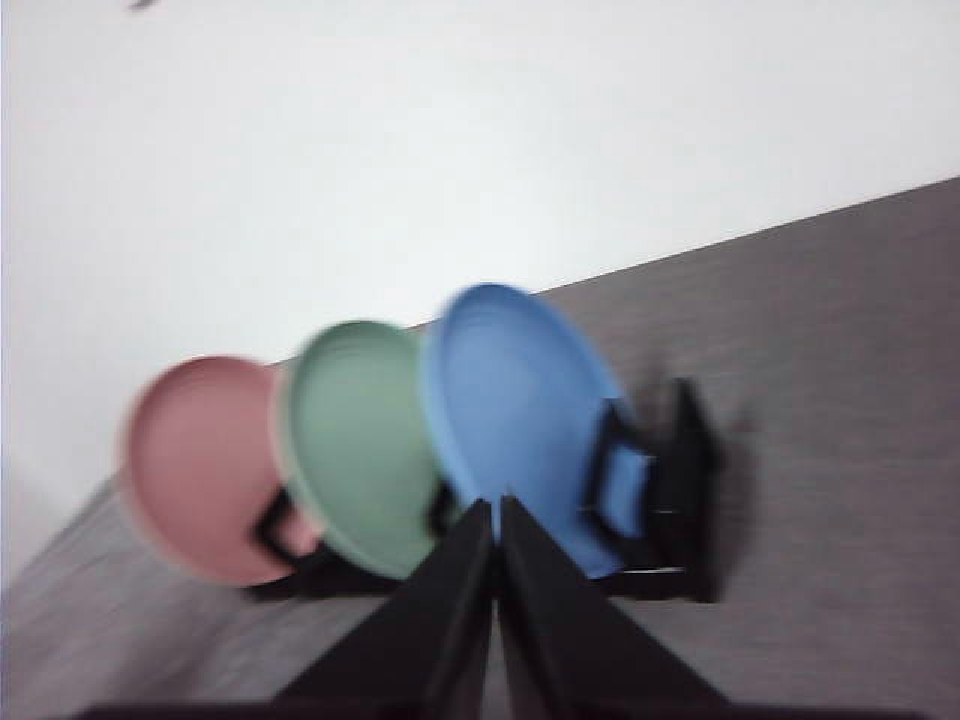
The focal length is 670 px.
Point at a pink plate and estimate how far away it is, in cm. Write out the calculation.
Position in the image: (201, 476)
Edges: (192, 361), (209, 579)
Span in pixels = √((209 - 192)² + (579 - 361)²) = 219 px
Actual span ≈ 18.2 cm
Depth = focal length · actual span / span in pixels = 670 · 18.2 / 219 = 55.7 cm
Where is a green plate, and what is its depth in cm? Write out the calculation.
Position in the image: (354, 446)
Edges: (338, 325), (373, 572)
Span in pixels = √((373 - 338)² + (572 - 325)²) = 249 px
Actual span ≈ 17.7 cm
Depth = focal length · actual span / span in pixels = 670 · 17.7 / 249 = 47.6 cm
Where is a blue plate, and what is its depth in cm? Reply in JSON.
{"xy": [518, 389], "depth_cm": 46.4}
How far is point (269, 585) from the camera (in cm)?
57.4
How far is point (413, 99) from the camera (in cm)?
73.3
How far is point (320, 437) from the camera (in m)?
0.463
